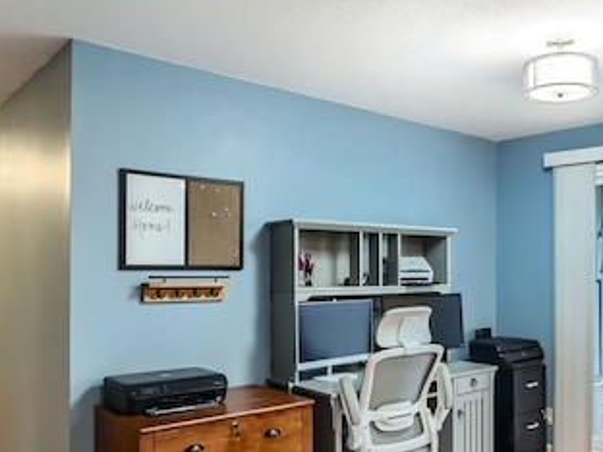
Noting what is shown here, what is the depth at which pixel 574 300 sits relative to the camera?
418cm

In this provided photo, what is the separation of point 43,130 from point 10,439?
5.91 ft

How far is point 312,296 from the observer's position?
3.46 metres

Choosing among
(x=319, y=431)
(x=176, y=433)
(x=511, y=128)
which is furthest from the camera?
(x=511, y=128)

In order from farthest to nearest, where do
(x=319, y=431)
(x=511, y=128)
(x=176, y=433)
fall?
(x=511, y=128) > (x=319, y=431) > (x=176, y=433)

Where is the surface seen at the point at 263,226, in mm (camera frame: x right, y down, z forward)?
(-192, 16, 3588)

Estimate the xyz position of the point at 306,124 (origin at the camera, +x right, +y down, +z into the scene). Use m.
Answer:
(0.05, -0.60, 3.84)

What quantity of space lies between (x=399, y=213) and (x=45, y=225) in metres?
2.11

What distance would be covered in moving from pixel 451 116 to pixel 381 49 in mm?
1352

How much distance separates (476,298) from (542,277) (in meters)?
0.53

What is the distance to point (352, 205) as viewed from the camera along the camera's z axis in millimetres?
3998

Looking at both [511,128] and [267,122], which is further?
[511,128]

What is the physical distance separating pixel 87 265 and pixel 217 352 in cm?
77

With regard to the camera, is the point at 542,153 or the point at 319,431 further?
the point at 542,153

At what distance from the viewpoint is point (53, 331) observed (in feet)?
10.4

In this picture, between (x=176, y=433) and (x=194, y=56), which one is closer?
(x=176, y=433)

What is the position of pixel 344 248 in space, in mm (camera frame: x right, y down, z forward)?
(290, 147, 3951)

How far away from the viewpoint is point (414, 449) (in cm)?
306

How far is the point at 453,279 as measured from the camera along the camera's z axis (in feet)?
14.7

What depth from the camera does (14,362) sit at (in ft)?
12.4

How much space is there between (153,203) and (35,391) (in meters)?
1.17

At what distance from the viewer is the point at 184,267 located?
10.8 feet

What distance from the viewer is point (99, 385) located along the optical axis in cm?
300
